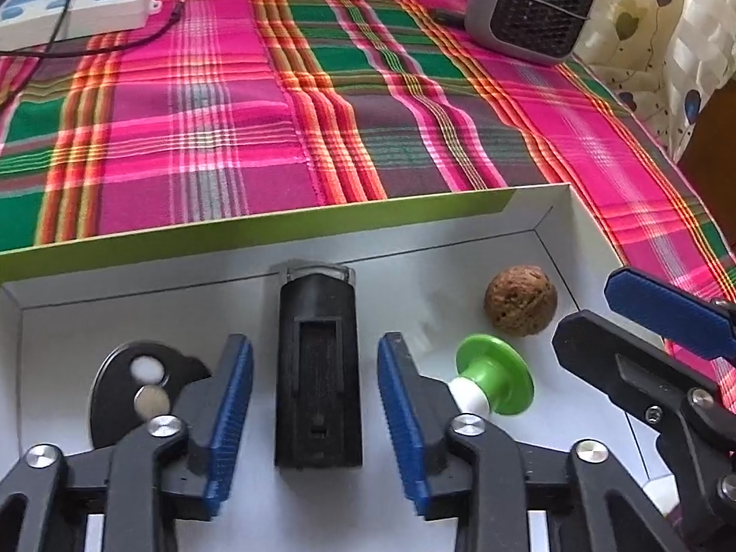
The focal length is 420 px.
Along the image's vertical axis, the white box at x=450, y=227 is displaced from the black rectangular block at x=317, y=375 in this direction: up.
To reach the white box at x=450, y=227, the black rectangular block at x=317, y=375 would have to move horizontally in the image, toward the right.
